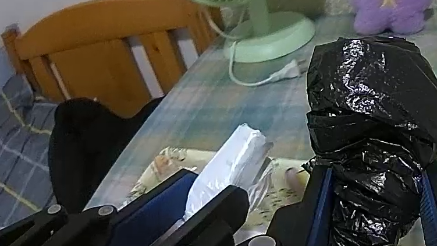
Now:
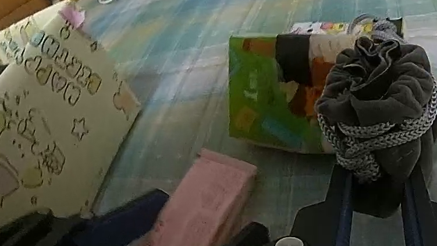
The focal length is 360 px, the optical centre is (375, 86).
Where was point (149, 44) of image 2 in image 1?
hidden
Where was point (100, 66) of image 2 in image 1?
hidden
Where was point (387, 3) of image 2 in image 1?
out of view
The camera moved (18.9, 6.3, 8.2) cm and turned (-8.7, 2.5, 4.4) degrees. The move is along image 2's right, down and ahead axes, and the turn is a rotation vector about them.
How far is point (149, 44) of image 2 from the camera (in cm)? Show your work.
In image 1: hidden, so can't triangulate
Estimated depth ≈ 29.6 cm
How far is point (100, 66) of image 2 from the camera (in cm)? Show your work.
In image 1: hidden, so can't triangulate
Estimated depth ≈ 18.0 cm
